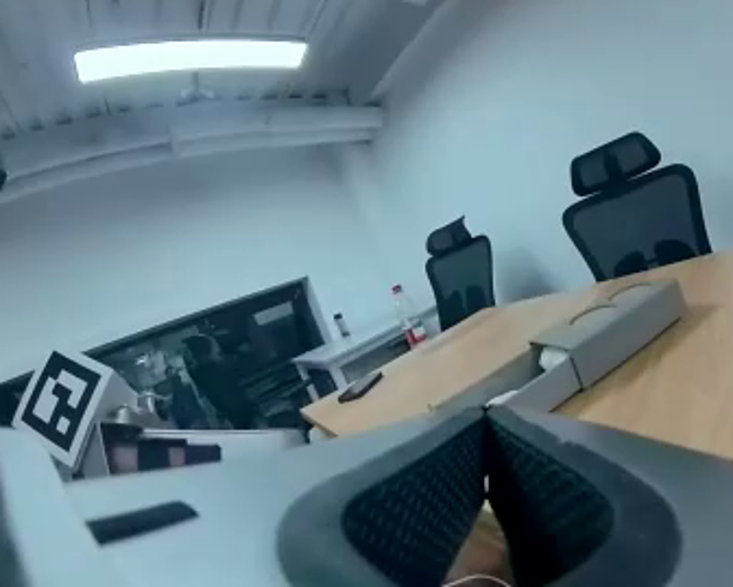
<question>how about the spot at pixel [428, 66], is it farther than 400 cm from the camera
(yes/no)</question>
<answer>no</answer>
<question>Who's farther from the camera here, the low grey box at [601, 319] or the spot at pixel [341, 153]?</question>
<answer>spot at pixel [341, 153]</answer>
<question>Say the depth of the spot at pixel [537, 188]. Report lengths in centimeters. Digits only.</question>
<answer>167</answer>
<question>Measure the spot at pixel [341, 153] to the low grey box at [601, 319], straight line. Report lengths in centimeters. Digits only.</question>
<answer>311</answer>
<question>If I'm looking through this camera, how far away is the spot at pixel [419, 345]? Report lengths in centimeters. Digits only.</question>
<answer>107</answer>
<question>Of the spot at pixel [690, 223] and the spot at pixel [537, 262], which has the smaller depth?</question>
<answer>spot at pixel [690, 223]</answer>
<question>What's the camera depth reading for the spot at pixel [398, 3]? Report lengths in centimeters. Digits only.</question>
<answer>195</answer>
